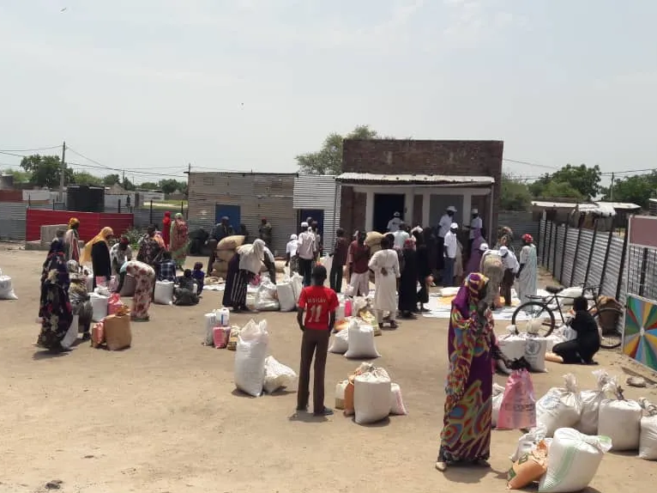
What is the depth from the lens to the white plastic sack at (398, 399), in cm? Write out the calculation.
Opposite edges: (397, 383), (397, 415)
Physical span parallel to the image plane ≈ 32.8 cm
Span in the image = 415 - 383 = 32 px
Focal length ≈ 710 px
Distance = focal length * physical span / span in the image = 710 * 32.8 / 32 = 727.7 cm
